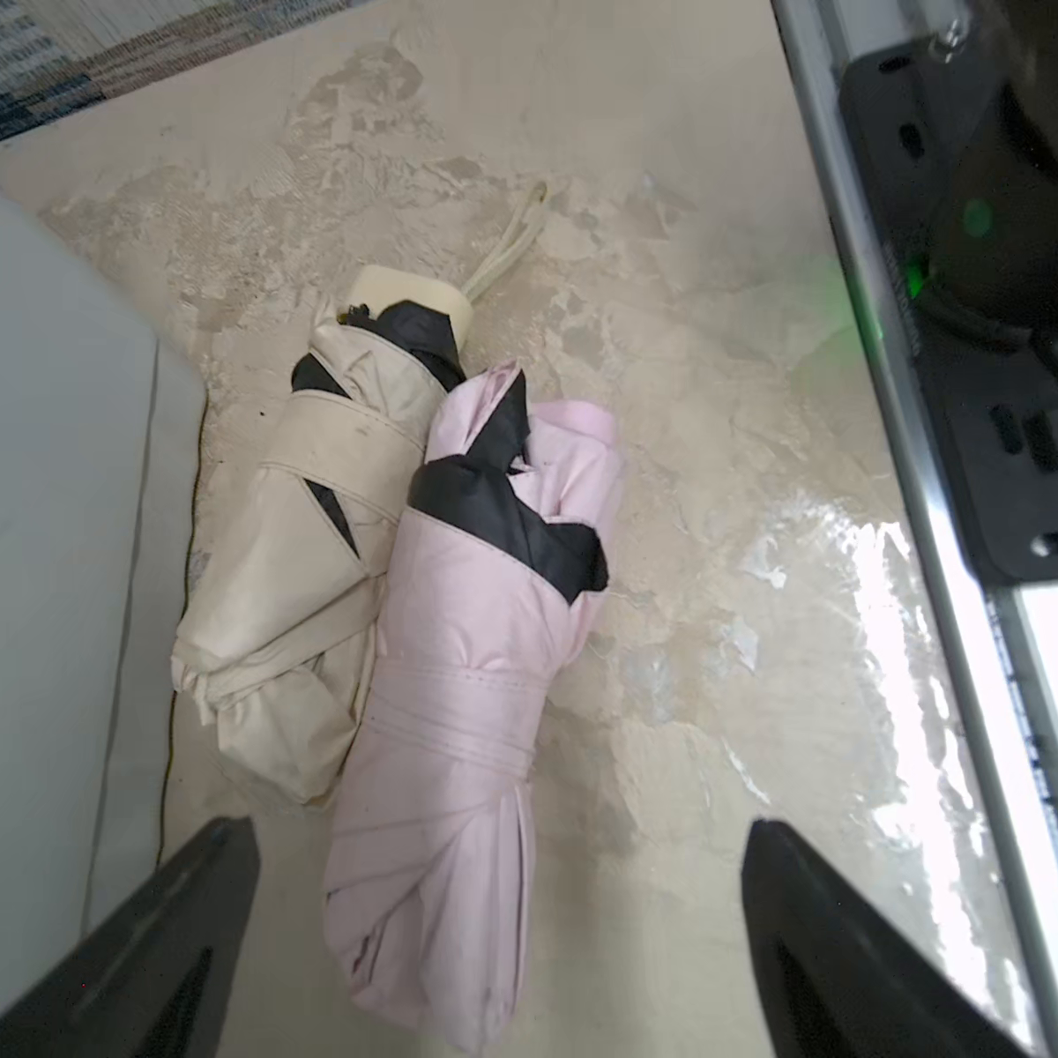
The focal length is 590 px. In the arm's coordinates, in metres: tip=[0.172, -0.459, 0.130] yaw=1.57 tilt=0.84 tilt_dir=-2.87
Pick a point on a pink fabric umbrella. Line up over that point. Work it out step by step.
Pink fabric umbrella: pixel (497, 567)
Going straight down, the gripper lands at: (599, 787)
Error right in the picture ≈ -0.017 m
Error up in the picture ≈ 0.057 m
Picture right, in the arm's axes = (cos(yaw), sin(yaw)) = (cos(1.57), sin(1.57)) = (0.001, 1.000)
Picture up, in the arm's axes = (-sin(yaw), cos(yaw)) = (-1.000, 0.001)
Move = error right × picture right + error up × picture up = -0.017 × (0.001, 1.000) + 0.057 × (-1.000, 0.001) = (-0.057, -0.017) m
New position = tip + move = (0.172, -0.459) + (-0.057, -0.017) = (0.115, -0.476) m
Length of the move = √((-0.057)² + (-0.017)²) = 0.059 m
Lined up to begin with (within 0.02 m)? 0.059 ≥ 0.02, so no
